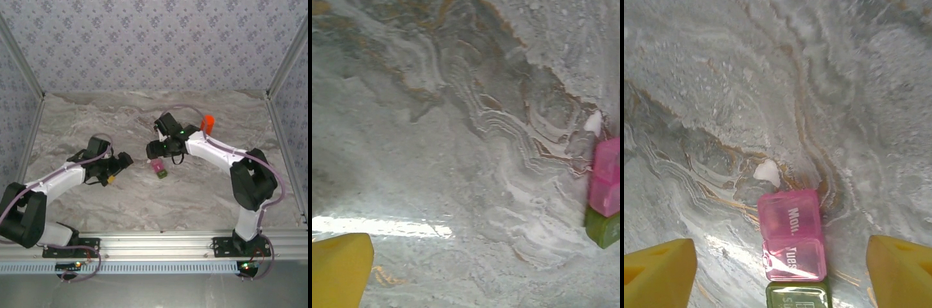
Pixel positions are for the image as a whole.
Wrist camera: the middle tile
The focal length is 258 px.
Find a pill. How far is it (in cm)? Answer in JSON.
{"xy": [594, 123], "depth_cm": 19.2}
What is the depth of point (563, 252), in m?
0.221
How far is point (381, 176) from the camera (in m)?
0.116
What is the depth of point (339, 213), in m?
0.110
